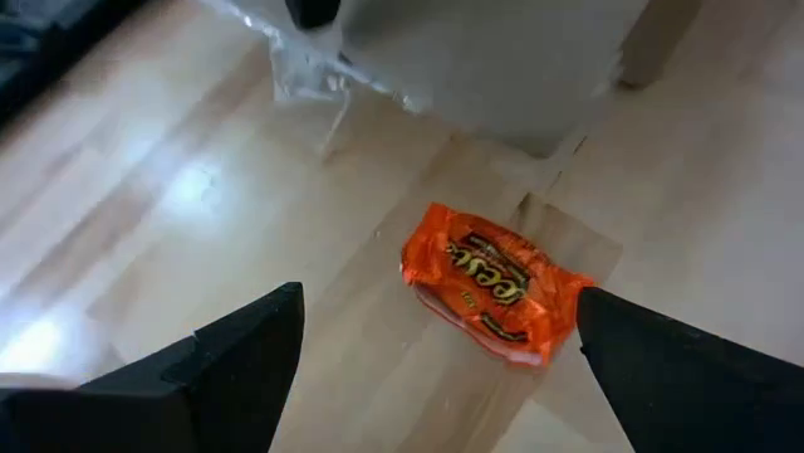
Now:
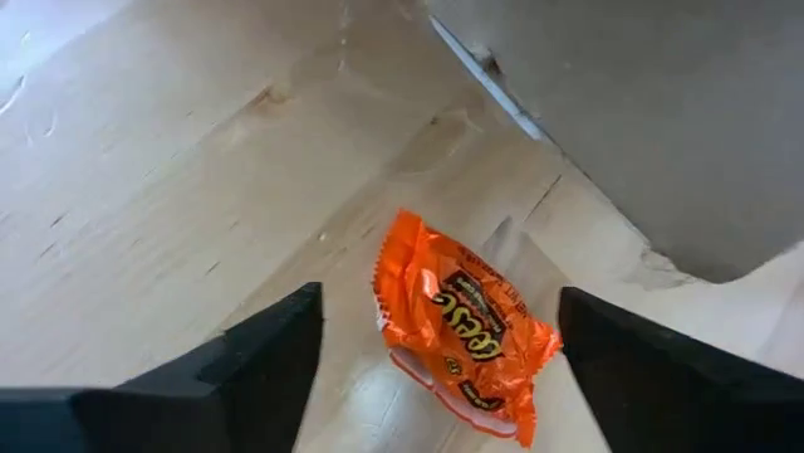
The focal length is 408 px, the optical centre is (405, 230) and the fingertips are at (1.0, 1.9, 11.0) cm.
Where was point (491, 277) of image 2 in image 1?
[506, 235]
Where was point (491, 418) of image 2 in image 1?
[518, 349]
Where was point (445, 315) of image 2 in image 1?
[461, 265]
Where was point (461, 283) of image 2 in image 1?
[474, 240]
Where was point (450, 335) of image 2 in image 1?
[466, 279]
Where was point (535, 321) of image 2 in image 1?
[562, 270]
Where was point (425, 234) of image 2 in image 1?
[446, 213]
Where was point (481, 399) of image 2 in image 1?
[506, 332]
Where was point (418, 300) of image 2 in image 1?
[434, 253]
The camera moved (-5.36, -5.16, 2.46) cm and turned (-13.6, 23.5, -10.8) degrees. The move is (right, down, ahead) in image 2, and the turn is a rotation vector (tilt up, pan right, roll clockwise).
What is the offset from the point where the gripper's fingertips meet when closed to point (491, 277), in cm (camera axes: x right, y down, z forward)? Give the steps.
Same point in image 1: (506, 235)
Lens distortion: small
With the camera's turn undone = (506, 235) rotated by (13.6, -23.5, 10.8) degrees = (343, 140)
Disparity in x = 343 - 491 = -148 px
Pixels from centre = 343 - 405 = -62 px
Depth = (focal length · move right - pixels from centre · move ahead) / disparity = (408 · (-5.36) - (-62) · 2.46) / (-148) = (-2186.88 - (-152.52)) / (-148) = -2034.36 / (-148) = 13.7 cm
Right of the camera = (x - centre x) · depth / focal length = (491 - 405) · 13.7 / 408 = 2.9 cm
Down from the camera = (y - centre y) · depth / focal length = (277 - 230) · 13.7 / 408 = 1.6 cm
Offset = (right, down, depth) - fingertips = (2.9, 1.6, 13.7) - (1.0, 1.9, 11.0) = (1.9, -0.3, 2.7) cm
Would the fingertips close on that exact spot? no
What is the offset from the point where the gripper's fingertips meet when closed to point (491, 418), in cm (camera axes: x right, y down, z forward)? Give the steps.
Same point in image 1: (518, 349)
Lens distortion: small
With the camera's turn undone = (518, 349) rotated by (13.6, -23.5, 10.8) degrees = (333, 249)
Disparity in y = 249 - 418 = -169 px
Pixels from centre = 249 - 230 = 19 px
Depth = (focal length · move down - pixels from centre · move ahead) / disparity = (408 · (-5.16) - 19 · 2.46) / (-169) = (-2105.28 - 46.74) / (-169) = -2152.02 / (-169) = 12.7 cm
Right of the camera = (x - centre x) · depth / focal length = (491 - 405) · 12.7 / 408 = 2.7 cm
Down from the camera = (y - centre y) · depth / focal length = (418 - 230) · 12.7 / 408 = 5.9 cm
Offset = (right, down, depth) - fingertips = (2.7, 5.9, 12.7) - (1.0, 1.9, 11.0) = (1.7, 4.0, 1.7) cm
Would the fingertips close on that exact spot? no
